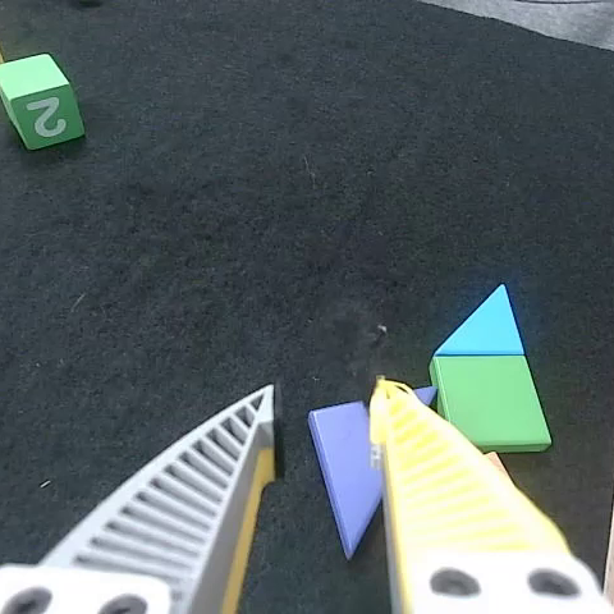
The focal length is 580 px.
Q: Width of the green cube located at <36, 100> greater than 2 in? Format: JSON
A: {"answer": false}
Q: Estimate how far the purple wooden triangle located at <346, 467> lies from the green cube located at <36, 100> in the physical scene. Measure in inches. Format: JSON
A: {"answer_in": 8.1}
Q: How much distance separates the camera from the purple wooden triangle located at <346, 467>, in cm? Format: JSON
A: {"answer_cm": 18.1}
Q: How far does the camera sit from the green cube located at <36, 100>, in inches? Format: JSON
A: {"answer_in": 10.1}
